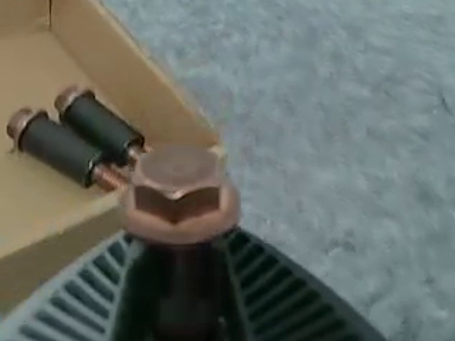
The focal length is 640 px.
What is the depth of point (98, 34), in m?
0.304
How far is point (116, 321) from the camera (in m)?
0.095
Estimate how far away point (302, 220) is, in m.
0.264
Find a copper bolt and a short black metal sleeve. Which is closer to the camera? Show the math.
Copper bolt: pixel (179, 201), depth ≈ 10.8 cm
Short black metal sleeve: pixel (47, 140), depth ≈ 26.2 cm
Comparison: 10.8 < 26.2
Closer to the camera: copper bolt
